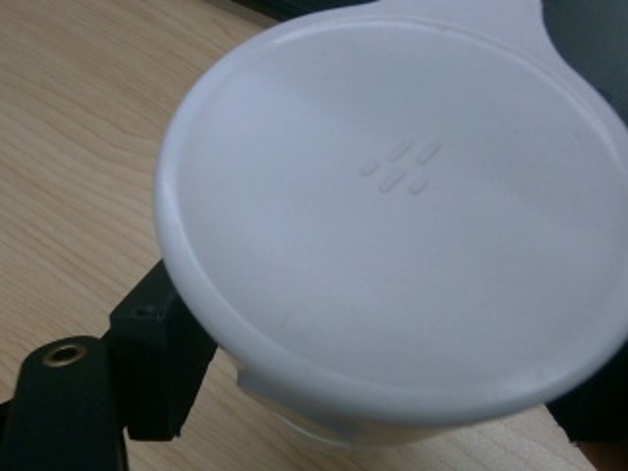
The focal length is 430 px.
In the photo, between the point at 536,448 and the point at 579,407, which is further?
the point at 536,448

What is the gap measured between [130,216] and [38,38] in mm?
151

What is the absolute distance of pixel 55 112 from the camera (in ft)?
0.756

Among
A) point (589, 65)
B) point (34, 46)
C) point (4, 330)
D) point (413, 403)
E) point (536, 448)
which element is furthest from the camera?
point (34, 46)

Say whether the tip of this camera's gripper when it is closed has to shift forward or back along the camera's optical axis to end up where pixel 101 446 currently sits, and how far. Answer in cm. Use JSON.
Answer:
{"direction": "back", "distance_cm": 6.2}

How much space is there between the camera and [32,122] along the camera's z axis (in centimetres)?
22.7

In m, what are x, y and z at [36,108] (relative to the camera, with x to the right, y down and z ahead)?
(-0.150, -0.069, 0.232)

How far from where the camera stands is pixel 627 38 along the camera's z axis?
24.3cm

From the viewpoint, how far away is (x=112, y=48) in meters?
0.256

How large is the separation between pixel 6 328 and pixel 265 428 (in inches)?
4.45

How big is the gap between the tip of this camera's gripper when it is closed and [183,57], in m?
0.199

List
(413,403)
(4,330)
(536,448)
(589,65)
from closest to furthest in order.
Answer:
(413,403), (536,448), (4,330), (589,65)

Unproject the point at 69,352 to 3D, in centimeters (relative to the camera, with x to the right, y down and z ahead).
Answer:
(-3.9, 1.9, 6.8)

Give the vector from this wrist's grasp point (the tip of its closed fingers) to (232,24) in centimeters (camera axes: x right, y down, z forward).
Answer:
(-6.1, -13.8, 15.4)

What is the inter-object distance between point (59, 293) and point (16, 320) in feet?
0.061

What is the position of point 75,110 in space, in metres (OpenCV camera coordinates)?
(-0.128, -0.067, 0.231)

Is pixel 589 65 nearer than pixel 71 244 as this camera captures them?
No

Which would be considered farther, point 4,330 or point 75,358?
point 4,330

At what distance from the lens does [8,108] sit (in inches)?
9.13

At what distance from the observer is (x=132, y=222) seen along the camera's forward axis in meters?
0.197

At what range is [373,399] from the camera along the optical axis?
0.190 ft

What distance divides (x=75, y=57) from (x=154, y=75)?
5.1 centimetres

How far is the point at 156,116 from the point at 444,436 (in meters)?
0.204

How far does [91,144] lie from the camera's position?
22.0cm

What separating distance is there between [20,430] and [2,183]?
0.199 meters

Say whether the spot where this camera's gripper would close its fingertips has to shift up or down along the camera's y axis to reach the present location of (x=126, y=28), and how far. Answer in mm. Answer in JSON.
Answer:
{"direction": "up", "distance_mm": 135}

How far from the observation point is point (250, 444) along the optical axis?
0.153 m
